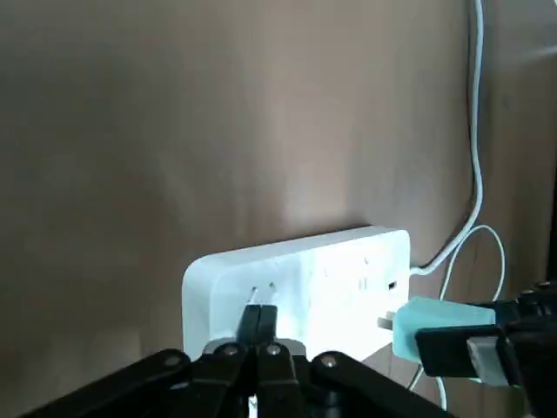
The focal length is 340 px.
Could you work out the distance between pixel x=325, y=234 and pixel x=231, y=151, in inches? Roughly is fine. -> About 4 in apart.
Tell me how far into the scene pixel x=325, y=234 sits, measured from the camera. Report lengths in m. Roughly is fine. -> Roughly 0.23 m from the viewpoint.
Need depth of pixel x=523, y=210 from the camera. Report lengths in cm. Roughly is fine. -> Pixel x=523, y=210 sits about 68 cm away.
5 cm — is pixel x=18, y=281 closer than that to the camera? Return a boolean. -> False
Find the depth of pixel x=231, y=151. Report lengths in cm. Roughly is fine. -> The depth is 18 cm.
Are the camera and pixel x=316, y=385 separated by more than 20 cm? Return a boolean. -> False
